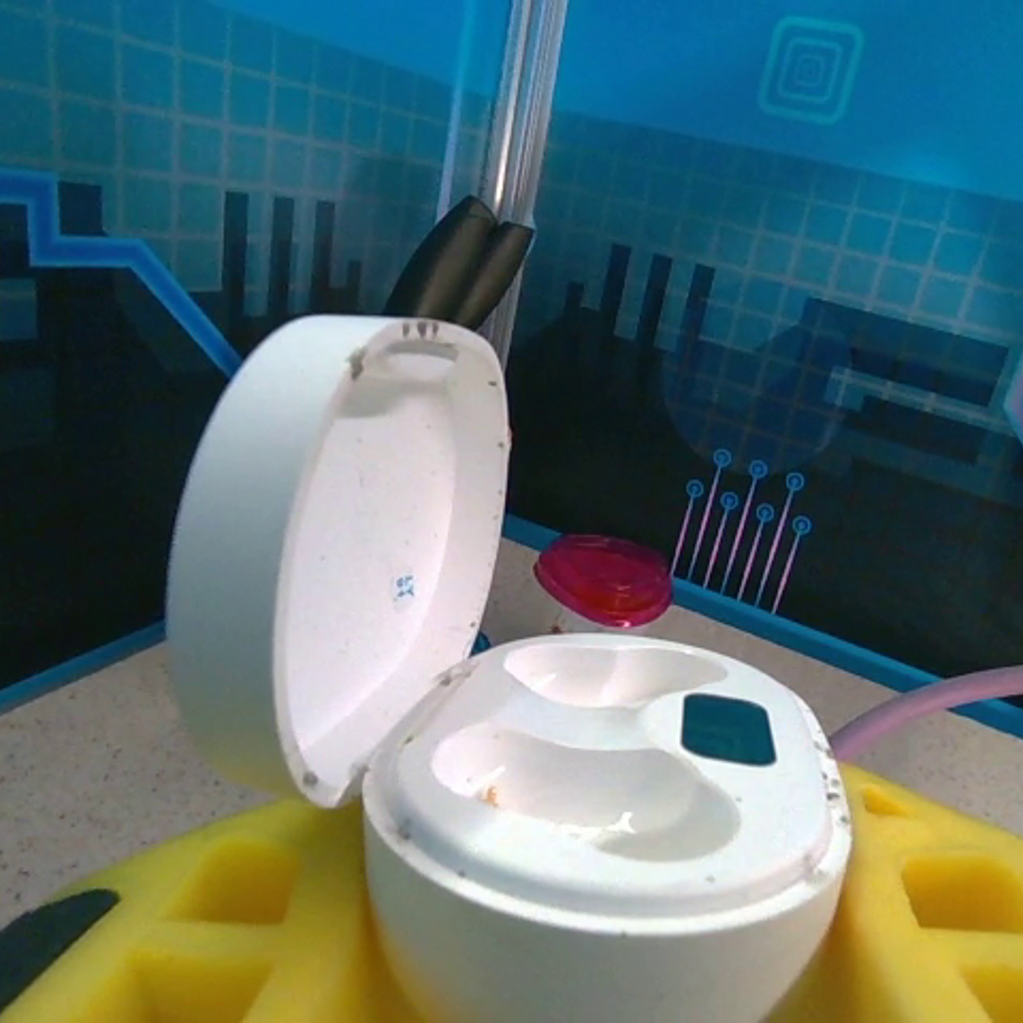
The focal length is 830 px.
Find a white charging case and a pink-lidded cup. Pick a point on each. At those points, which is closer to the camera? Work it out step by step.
White charging case: pixel (606, 819), depth ≈ 6.6 cm
Pink-lidded cup: pixel (606, 585), depth ≈ 54.5 cm
Comparison: 6.6 < 54.5
Answer: white charging case
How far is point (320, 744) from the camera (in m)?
0.071
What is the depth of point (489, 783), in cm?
6.9
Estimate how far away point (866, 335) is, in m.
0.726
